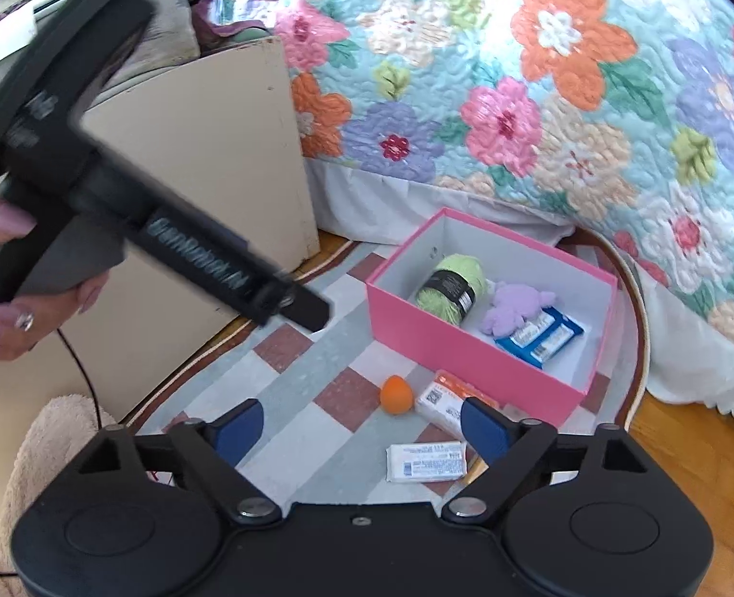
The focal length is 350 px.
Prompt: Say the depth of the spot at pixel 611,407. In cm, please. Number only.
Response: 39.3

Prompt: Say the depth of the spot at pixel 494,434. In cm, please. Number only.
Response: 10.1

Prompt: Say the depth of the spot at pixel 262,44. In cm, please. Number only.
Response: 37.2

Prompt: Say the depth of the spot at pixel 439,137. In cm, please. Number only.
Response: 52.4

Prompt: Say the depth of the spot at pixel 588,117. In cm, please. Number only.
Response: 31.5

